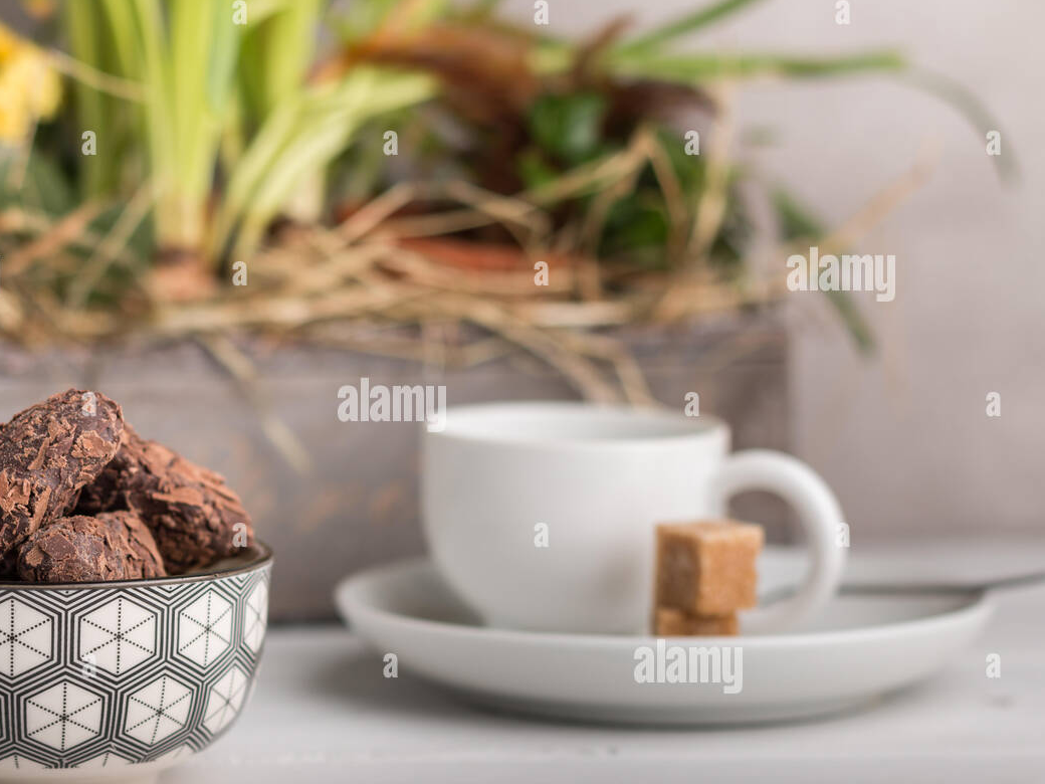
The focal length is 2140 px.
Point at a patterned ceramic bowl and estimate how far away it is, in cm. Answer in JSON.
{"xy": [44, 672], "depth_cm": 42.9}
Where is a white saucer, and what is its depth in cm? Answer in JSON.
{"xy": [608, 666], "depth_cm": 49.4}
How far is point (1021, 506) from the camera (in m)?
0.81
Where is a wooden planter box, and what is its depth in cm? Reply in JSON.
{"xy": [175, 403], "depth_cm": 62.2}
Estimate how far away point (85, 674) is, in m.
0.43
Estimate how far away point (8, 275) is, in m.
0.63
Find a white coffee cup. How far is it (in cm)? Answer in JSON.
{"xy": [593, 508], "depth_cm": 52.7}
